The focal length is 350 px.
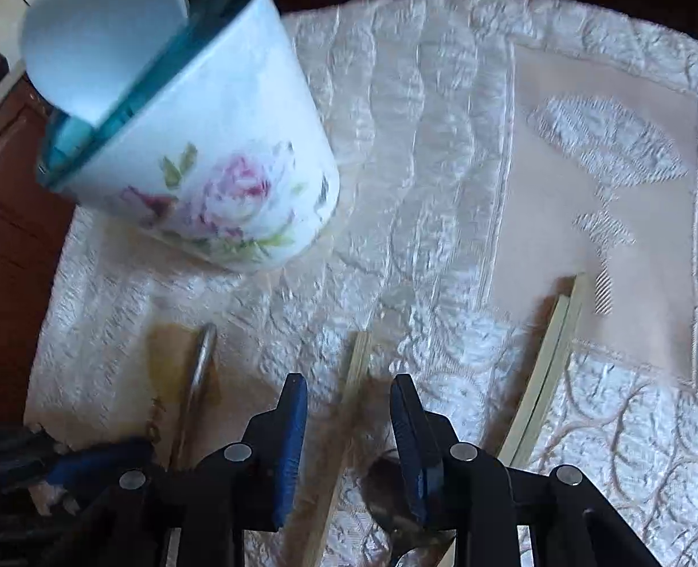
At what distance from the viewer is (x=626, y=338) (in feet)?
0.339

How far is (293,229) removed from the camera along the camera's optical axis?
0.501 feet

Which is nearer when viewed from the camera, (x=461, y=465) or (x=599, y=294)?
(x=461, y=465)

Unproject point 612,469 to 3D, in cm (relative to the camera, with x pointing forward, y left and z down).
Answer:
(8.8, -9.6, 6.6)

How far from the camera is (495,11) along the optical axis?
0.124 metres

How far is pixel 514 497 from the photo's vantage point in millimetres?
66

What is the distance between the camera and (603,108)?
0.112 m

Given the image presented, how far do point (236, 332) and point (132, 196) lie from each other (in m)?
0.096

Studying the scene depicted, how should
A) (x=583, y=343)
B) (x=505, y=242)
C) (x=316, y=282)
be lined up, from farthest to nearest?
(x=316, y=282) > (x=505, y=242) > (x=583, y=343)

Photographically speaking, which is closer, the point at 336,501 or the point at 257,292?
the point at 336,501

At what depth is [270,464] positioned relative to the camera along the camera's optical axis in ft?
0.257

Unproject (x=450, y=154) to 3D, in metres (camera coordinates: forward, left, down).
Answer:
(0.155, -0.048, -0.061)

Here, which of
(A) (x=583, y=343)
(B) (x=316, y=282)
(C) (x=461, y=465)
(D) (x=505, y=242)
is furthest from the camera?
(B) (x=316, y=282)

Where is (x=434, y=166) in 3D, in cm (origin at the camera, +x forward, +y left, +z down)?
(15.9, -4.1, -5.6)

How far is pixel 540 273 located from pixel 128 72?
15.5 centimetres

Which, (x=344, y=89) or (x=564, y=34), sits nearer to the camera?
(x=564, y=34)

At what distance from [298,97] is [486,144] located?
3.35 inches

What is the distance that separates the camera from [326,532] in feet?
0.379

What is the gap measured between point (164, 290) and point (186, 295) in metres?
0.021

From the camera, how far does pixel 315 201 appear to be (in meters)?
0.155

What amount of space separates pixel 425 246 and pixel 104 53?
138 mm

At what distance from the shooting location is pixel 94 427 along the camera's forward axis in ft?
0.593

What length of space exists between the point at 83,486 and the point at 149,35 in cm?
18.0
